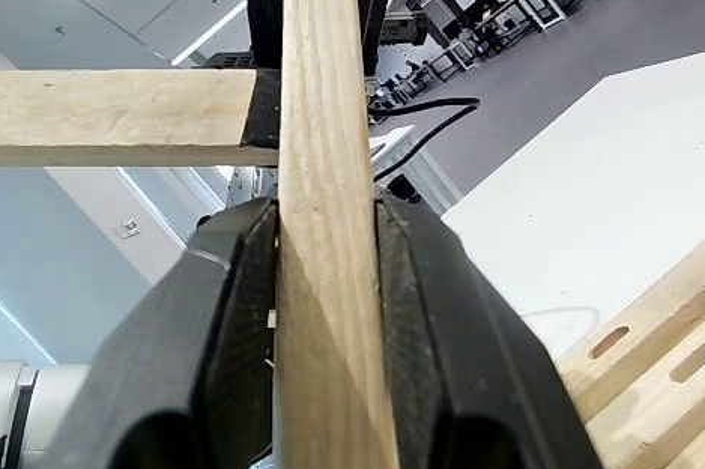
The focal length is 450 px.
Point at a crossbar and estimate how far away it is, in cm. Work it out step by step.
Position in the image: (48, 114)
Endpoints: (65, 71), (65, 166)
Apparent span = 166 − 71 = 95 px
True span ≈ 3.0 cm
Depth = focal length × true span / apparent span = 450 × 3.0 / 95 = 14.2 cm
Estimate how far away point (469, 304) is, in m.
0.064
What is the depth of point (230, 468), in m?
0.063
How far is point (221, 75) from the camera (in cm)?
14.3
